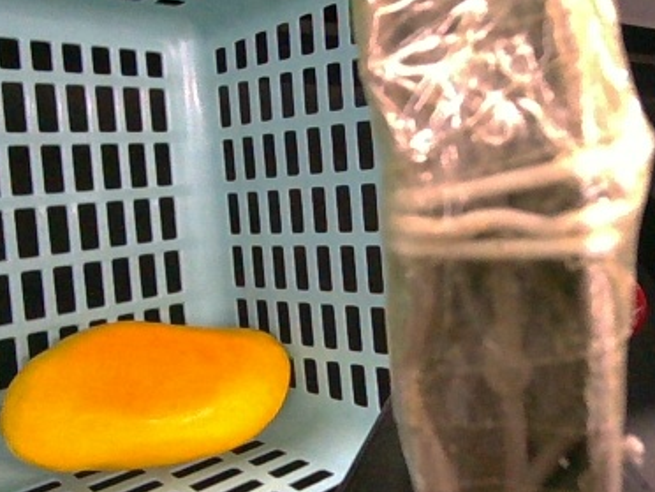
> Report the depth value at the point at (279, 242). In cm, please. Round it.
33 centimeters
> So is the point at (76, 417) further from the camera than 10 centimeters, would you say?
Yes
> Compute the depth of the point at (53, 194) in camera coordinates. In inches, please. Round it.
13 inches
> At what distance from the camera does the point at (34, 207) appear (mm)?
318 millimeters
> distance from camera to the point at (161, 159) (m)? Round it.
0.35 meters
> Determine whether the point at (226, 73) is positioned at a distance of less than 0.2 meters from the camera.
No
